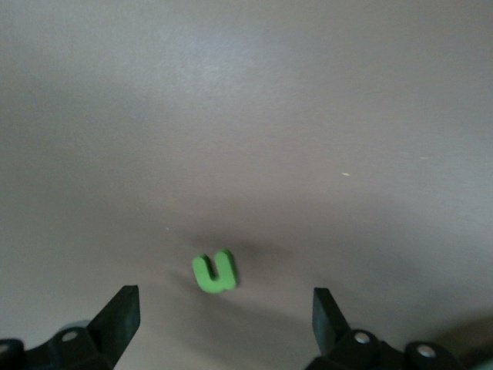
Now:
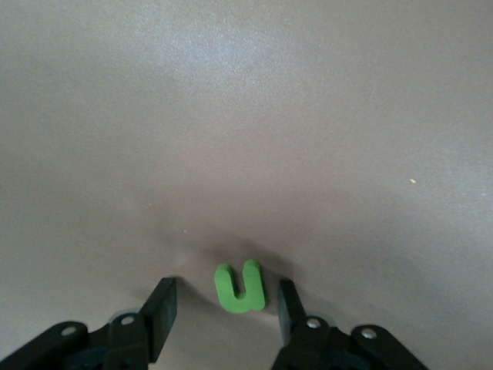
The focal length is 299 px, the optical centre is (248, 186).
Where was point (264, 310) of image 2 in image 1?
[236, 289]
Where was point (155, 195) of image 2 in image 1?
[141, 200]
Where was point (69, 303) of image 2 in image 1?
[77, 294]
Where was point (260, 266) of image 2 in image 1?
[231, 254]
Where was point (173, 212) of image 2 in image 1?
[157, 213]
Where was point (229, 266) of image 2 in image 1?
[205, 255]
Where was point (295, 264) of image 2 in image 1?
[258, 250]
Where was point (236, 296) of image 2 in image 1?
[212, 279]
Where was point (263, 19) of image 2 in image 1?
[216, 54]
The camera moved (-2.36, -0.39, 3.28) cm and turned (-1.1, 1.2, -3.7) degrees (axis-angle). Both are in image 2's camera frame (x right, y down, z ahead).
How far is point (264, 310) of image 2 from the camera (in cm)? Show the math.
Match in image 1: (236, 289)
Lens distortion: small
Corrected for the turn = (236, 289) rotated by (1.1, -1.2, 3.7) degrees = (223, 282)
Parallax in x = 223 - 264 = -41 px
Pixels from centre = 223 - 248 = -25 px
Depth = (focal length * move right - pixels from centre * move ahead) / parallax = (299 * (-2.36) - (-25) * 3.28) / (-41) = (-705.64 - (-82)) / (-41) = -623.64 / (-41) = 15.2 cm
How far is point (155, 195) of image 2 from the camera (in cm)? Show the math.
Match in image 1: (141, 200)
Lens distortion: small
Corrected for the turn = (141, 200) rotated by (1.1, -1.2, 3.7) degrees = (133, 187)
Parallax in x = 133 - 155 = -22 px
Pixels from centre = 133 - 248 = -115 px
Depth = (focal length * move right - pixels from centre * move ahead) / parallax = (299 * (-2.36) - (-115) * 3.28) / (-22) = (-705.64 - (-377.2)) / (-22) = -328.44 / (-22) = 14.9 cm
